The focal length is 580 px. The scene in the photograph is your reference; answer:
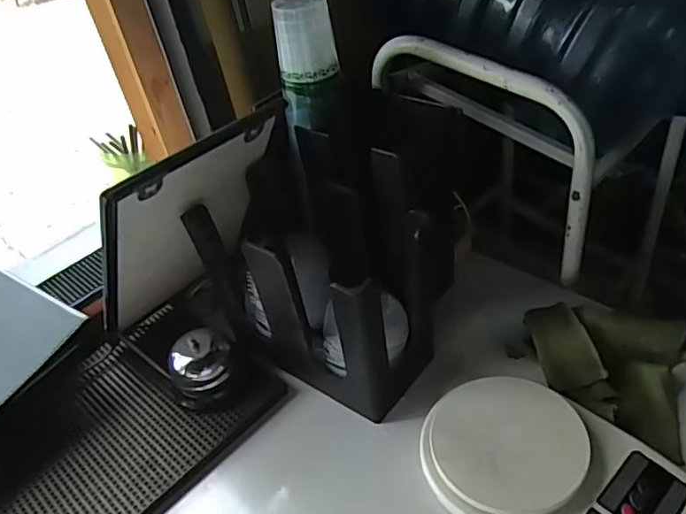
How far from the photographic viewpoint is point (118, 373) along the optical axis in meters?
0.703

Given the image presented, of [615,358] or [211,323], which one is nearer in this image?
[615,358]

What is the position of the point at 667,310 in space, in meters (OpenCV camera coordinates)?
(0.572, 0.096, 1.005)

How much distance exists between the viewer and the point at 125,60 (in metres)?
0.713

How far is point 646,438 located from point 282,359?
0.380m

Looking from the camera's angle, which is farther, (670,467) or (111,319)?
(111,319)

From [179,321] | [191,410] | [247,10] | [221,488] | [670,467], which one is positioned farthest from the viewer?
[179,321]

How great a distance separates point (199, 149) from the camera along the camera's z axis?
1.806 ft

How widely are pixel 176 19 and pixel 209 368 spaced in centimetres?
39.5

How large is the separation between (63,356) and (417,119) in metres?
0.461

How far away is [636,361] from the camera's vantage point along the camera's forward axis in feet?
1.920

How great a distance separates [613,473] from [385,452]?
0.213 metres

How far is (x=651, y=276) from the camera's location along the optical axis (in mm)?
1005

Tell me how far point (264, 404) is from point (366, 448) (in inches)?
5.14

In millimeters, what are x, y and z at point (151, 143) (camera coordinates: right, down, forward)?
(-261, -154, 803)

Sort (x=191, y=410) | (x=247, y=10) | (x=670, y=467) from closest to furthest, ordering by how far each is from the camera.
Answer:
(x=670, y=467)
(x=191, y=410)
(x=247, y=10)

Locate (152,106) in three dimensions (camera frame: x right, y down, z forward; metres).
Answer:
(-0.240, -0.189, 0.743)

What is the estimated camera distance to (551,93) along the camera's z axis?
1.934ft

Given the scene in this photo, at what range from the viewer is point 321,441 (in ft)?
1.945

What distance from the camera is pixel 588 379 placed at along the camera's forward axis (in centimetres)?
58.9

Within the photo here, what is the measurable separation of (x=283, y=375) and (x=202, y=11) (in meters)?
0.433

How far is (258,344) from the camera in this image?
26.31 inches

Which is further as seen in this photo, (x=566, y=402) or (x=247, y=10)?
(x=247, y=10)
